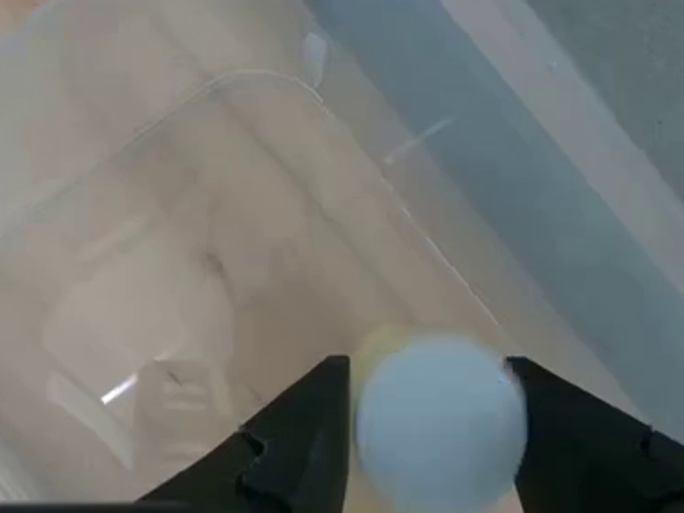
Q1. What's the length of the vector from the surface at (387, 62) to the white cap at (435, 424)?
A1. approximately 10.9 centimetres

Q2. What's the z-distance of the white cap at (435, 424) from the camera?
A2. approximately 8.8 centimetres

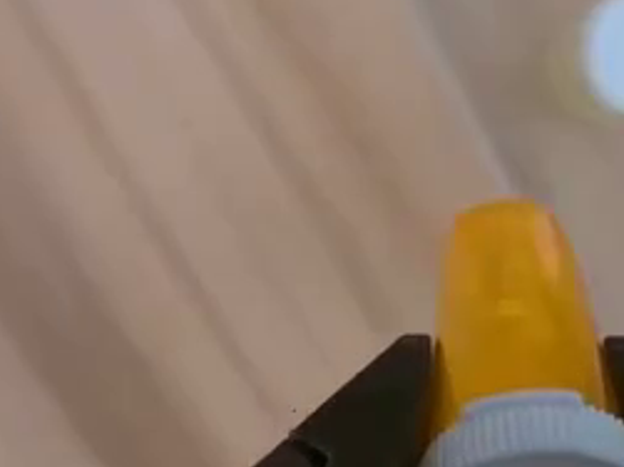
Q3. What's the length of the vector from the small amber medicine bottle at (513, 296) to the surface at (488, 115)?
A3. approximately 14.0 centimetres

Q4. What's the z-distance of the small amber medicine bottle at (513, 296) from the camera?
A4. approximately 10.1 centimetres

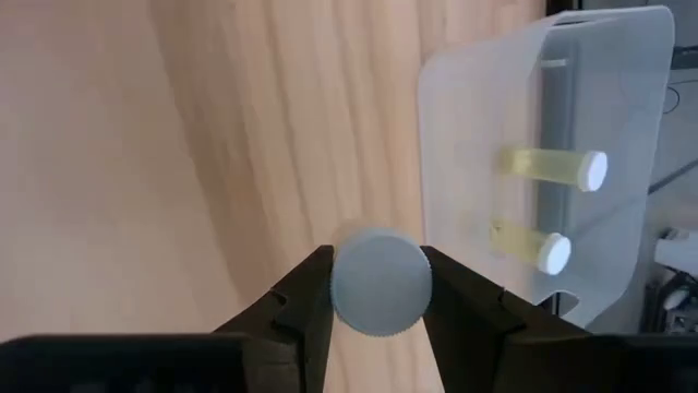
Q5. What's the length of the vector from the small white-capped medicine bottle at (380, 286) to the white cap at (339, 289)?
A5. approximately 1.0 centimetres

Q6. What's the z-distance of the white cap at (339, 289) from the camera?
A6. approximately 8.8 centimetres

